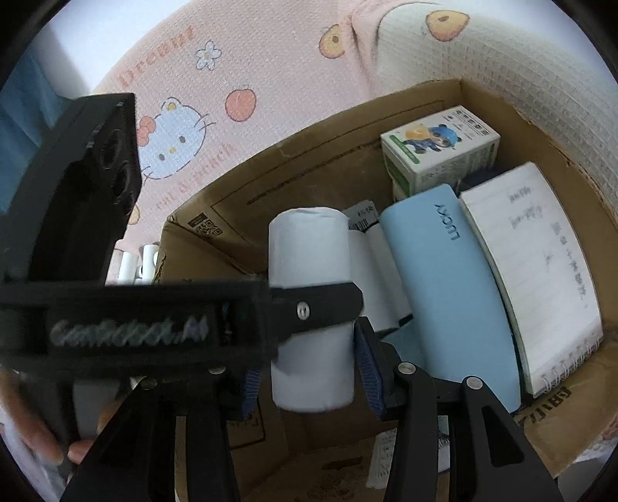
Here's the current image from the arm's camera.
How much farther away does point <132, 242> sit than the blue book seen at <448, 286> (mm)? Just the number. 366
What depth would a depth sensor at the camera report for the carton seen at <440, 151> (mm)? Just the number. 128
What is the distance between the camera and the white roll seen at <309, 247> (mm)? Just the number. 100
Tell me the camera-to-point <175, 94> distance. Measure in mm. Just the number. 309
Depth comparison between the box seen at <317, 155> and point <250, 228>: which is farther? point <250, 228>
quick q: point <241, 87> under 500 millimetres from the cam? Yes
